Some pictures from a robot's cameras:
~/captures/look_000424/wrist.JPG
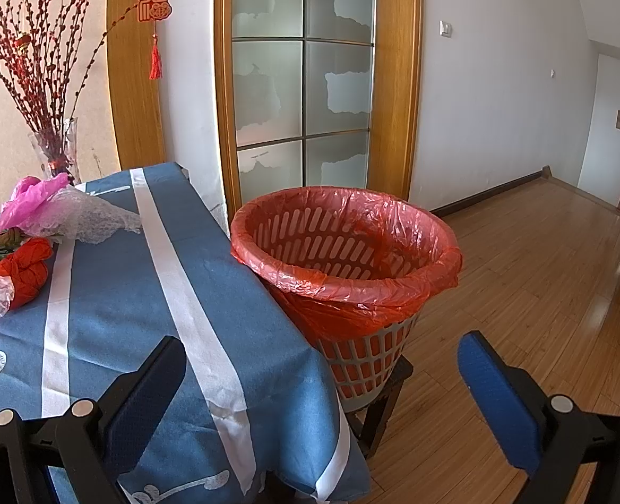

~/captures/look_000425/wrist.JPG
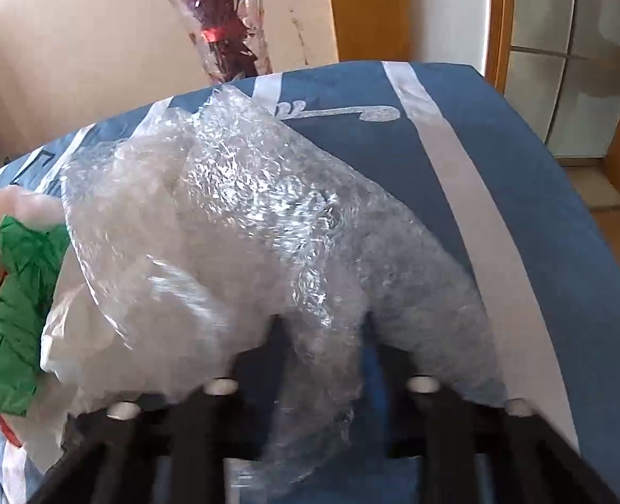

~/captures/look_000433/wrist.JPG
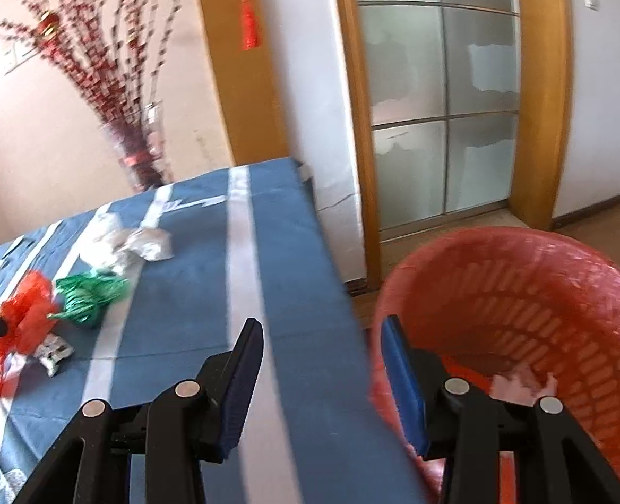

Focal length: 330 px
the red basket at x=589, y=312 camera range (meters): 0.250
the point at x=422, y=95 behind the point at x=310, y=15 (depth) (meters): 0.475
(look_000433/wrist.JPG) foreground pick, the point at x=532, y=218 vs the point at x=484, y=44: point at x=484, y=44
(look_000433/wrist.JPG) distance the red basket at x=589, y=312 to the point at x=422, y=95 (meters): 1.196
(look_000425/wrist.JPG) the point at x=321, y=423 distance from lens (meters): 0.106
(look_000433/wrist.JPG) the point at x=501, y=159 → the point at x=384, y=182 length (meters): 0.681
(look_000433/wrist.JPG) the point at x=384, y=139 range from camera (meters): 1.278
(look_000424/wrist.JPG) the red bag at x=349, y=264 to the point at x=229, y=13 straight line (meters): 0.933
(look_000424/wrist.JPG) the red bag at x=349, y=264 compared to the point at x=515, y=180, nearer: red bag at x=349, y=264
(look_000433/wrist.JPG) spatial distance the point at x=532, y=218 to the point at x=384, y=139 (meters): 0.902
